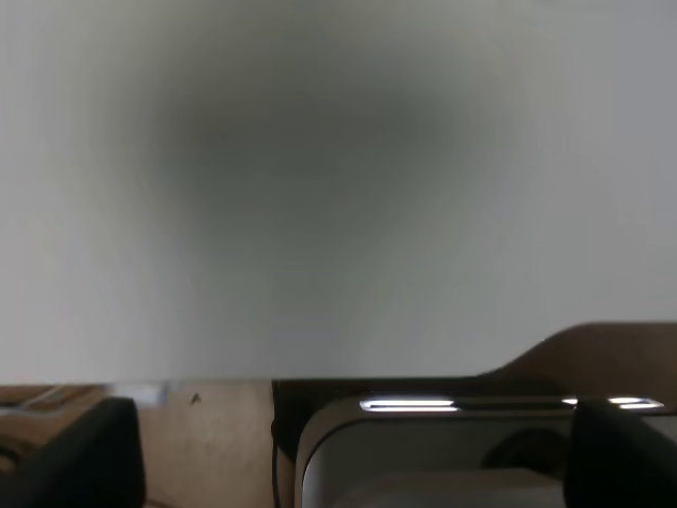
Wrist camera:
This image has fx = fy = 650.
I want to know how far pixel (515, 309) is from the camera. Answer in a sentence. Pixel (515, 309) lies at roughly 28.4 centimetres from the camera.
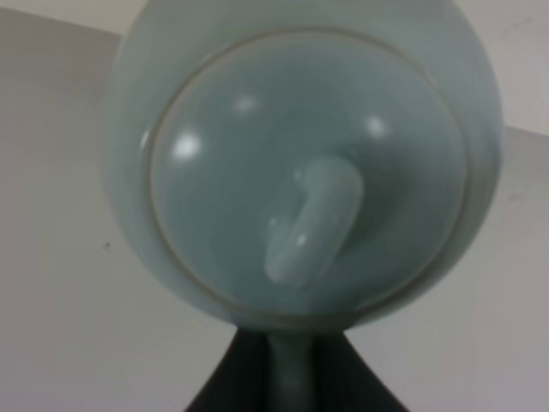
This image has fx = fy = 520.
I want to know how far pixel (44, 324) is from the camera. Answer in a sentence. Pixel (44, 324) lies at roughly 29.2 centimetres from the camera.
